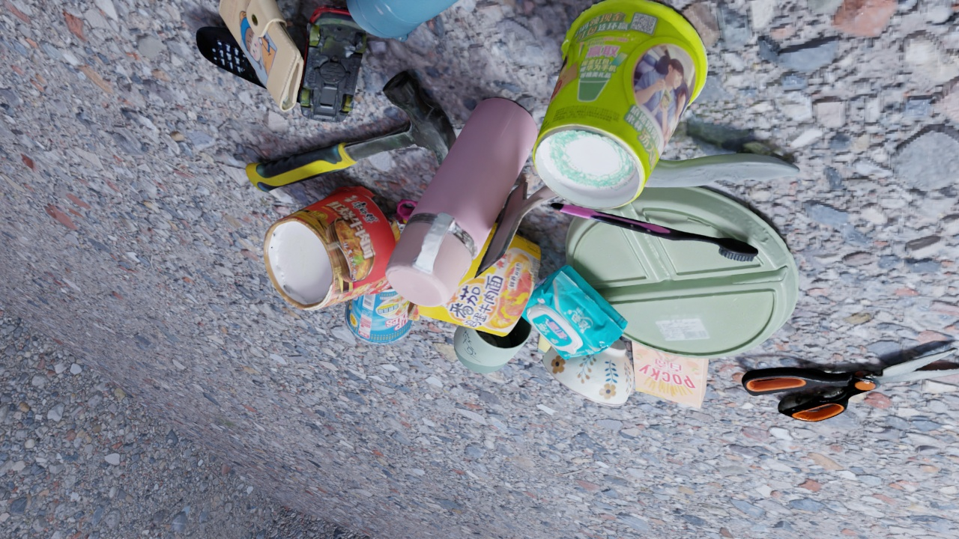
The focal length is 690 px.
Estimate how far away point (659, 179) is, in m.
0.54
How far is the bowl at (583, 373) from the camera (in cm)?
83.8
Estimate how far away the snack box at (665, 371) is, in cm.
82.7
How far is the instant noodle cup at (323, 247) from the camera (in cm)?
80.1
